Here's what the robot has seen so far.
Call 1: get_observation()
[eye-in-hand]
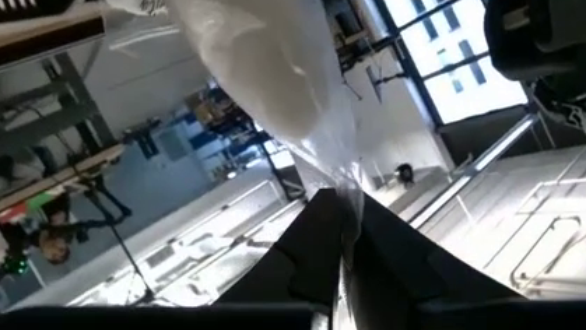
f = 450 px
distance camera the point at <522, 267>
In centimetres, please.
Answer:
about 321 centimeters
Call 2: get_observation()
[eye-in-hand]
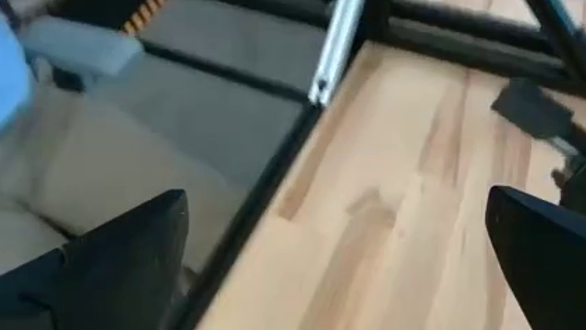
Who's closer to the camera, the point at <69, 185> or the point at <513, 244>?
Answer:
the point at <513, 244>
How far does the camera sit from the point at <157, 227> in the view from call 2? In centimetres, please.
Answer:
about 9 centimeters
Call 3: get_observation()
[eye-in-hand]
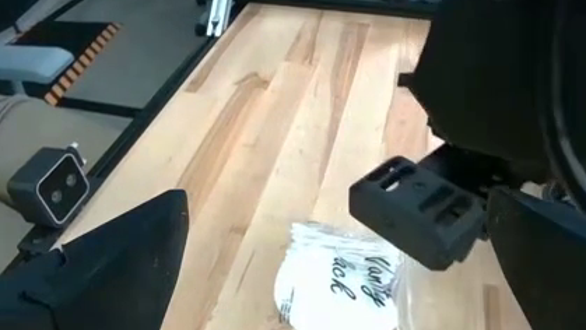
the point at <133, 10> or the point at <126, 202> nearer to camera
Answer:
the point at <126, 202>
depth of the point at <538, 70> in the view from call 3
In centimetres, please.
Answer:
about 12 centimeters
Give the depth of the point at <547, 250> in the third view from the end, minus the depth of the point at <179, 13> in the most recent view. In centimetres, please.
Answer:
57 centimeters
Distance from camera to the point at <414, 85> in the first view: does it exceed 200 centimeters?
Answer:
yes
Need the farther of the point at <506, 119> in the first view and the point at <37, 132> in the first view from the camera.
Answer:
the point at <506, 119> in the first view
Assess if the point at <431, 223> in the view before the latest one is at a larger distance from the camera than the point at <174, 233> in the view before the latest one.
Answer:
yes
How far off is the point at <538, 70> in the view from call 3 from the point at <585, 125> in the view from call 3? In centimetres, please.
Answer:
about 2 centimeters
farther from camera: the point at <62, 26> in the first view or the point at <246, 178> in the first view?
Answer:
the point at <246, 178> in the first view
